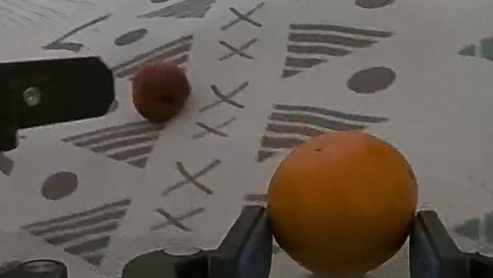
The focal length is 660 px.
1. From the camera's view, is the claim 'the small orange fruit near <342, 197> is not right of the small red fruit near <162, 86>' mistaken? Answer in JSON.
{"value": "yes"}
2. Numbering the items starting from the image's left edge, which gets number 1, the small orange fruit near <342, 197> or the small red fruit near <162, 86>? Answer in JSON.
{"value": "the small red fruit"}
